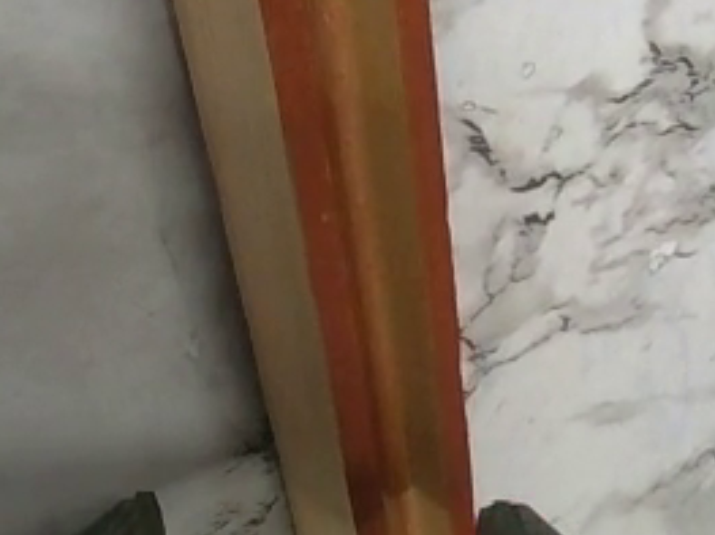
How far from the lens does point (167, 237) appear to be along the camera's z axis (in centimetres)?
13.6

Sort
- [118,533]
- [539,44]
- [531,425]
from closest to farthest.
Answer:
[118,533] → [539,44] → [531,425]

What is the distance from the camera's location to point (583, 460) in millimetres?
212

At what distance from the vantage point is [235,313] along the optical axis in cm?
14.6

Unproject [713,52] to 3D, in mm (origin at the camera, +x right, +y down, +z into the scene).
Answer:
(61, -37, 188)

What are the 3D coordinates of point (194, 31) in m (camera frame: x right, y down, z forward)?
(-0.018, -0.026, 0.123)

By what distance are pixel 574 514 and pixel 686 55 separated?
9.4 centimetres

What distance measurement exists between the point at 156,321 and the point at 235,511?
3.7 cm

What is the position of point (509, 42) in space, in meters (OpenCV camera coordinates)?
(0.022, -0.032, 0.158)

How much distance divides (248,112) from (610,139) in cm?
7.9

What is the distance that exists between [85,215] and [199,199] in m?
0.01

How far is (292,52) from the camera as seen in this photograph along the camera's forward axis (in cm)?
11.7

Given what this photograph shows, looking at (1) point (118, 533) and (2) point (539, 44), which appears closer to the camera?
(1) point (118, 533)

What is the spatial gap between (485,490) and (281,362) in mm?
69

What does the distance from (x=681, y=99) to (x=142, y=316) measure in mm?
103

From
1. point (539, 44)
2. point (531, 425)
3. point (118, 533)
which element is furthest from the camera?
point (531, 425)

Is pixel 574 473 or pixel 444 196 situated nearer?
pixel 444 196

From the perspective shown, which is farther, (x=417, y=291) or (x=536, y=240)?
(x=536, y=240)

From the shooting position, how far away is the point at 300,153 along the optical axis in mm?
121

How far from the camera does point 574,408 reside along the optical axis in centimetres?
20.3

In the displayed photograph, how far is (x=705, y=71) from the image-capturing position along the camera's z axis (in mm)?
189

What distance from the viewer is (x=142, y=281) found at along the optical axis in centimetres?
13.6

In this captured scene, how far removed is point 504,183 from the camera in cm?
16.8
